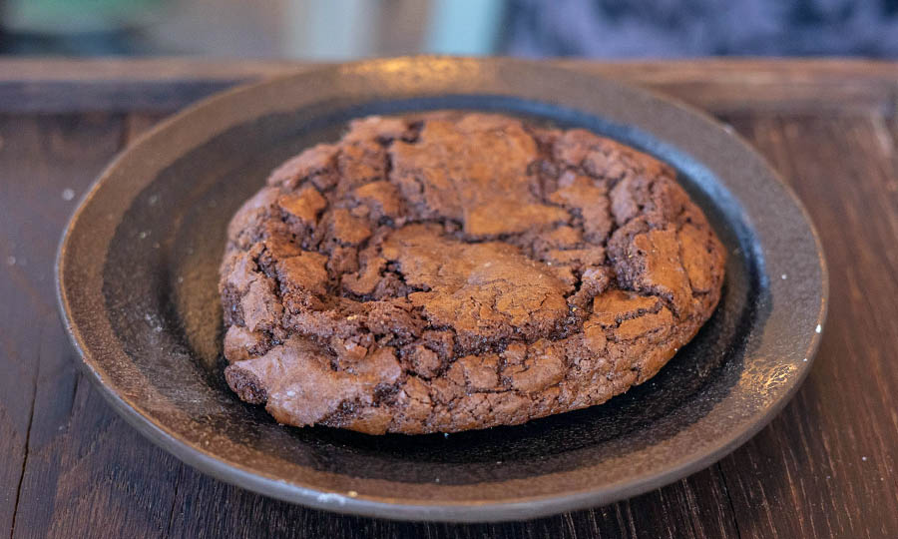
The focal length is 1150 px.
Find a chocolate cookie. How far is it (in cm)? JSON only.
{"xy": [460, 275], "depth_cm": 23.8}
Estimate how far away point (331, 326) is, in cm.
22.7
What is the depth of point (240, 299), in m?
0.238
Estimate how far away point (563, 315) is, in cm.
23.1
